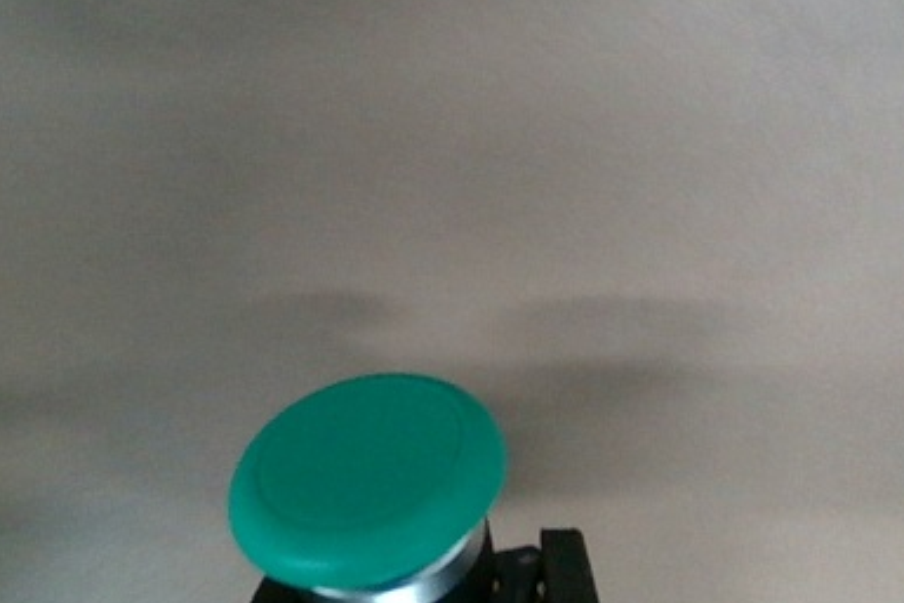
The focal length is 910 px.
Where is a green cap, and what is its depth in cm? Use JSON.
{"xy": [375, 472], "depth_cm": 12.5}
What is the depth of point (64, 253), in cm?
17.9
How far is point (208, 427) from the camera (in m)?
0.197
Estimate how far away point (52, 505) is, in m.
0.208
